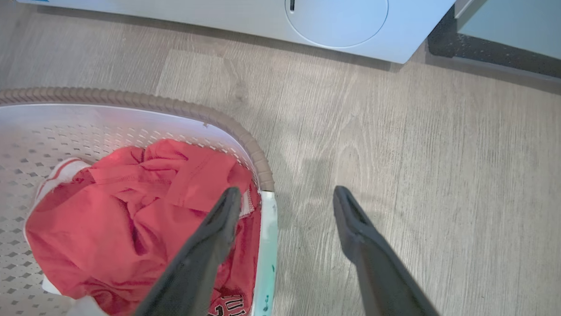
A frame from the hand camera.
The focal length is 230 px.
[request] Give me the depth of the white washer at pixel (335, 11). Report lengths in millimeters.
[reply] 241 mm
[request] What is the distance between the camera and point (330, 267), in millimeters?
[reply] 292 mm
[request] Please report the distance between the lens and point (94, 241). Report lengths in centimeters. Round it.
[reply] 23 cm
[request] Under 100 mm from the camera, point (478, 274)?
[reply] Nope
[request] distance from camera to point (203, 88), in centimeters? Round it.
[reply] 34 cm
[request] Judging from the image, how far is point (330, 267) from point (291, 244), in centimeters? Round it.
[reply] 6 cm
